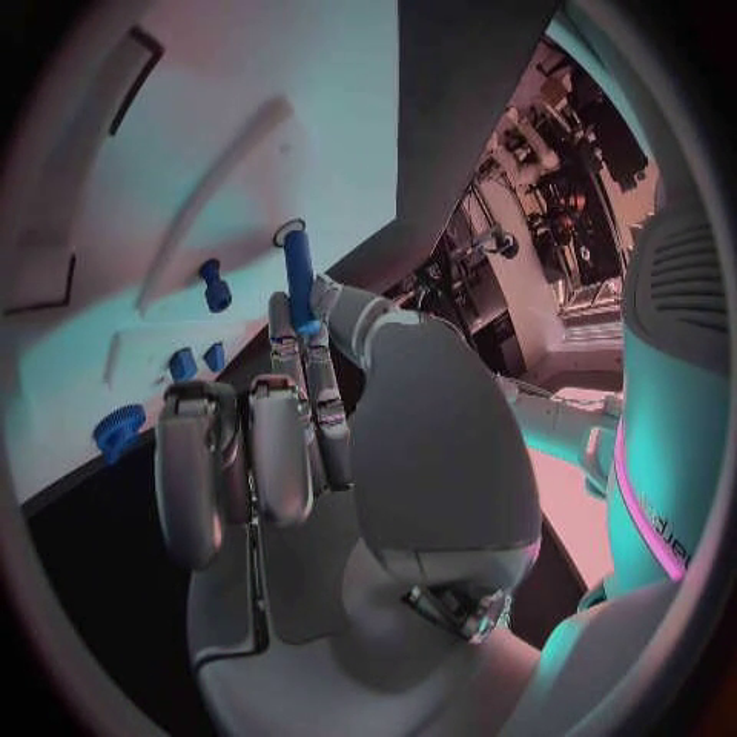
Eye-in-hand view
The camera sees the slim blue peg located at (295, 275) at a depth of 11.4 cm.
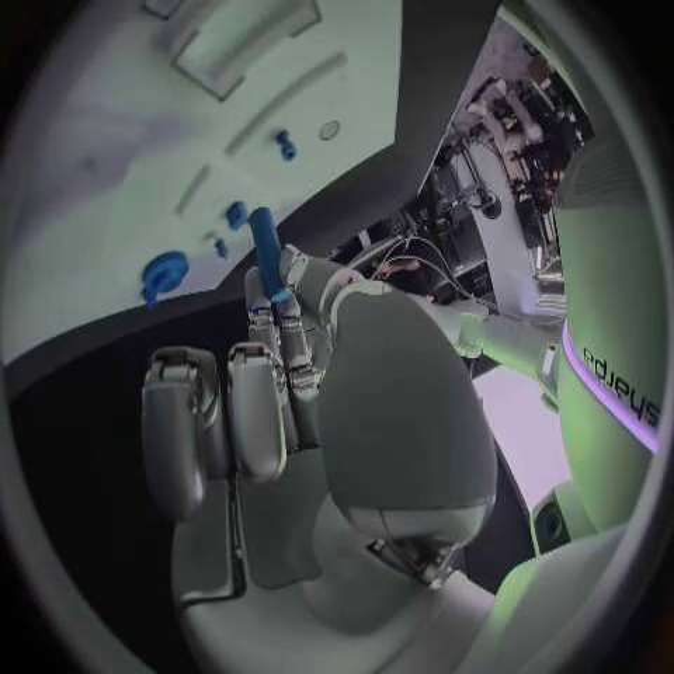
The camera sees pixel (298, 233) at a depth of 37.9 cm.
